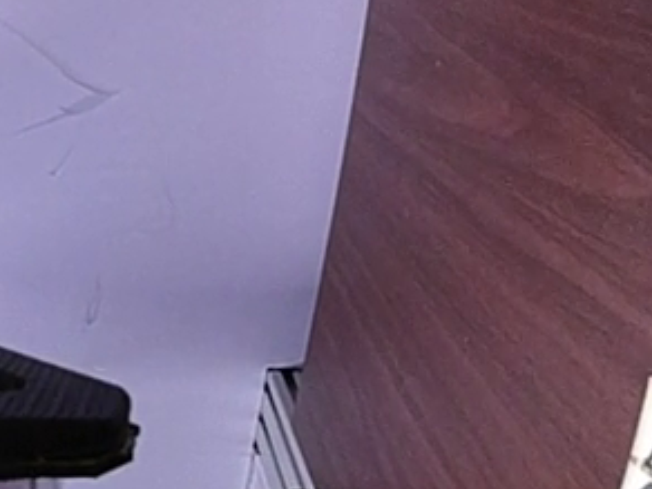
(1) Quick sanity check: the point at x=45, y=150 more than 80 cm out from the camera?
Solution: No
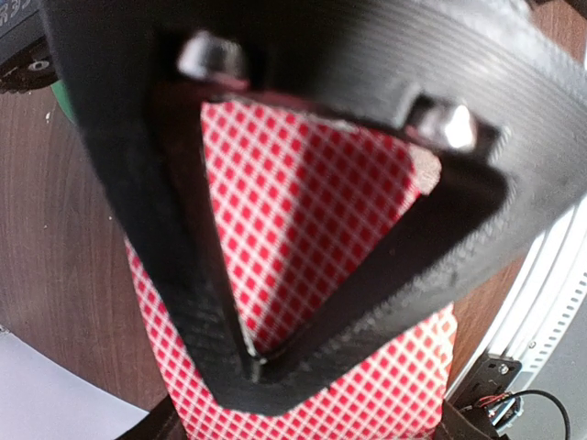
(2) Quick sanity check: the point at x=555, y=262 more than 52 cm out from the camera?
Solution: No
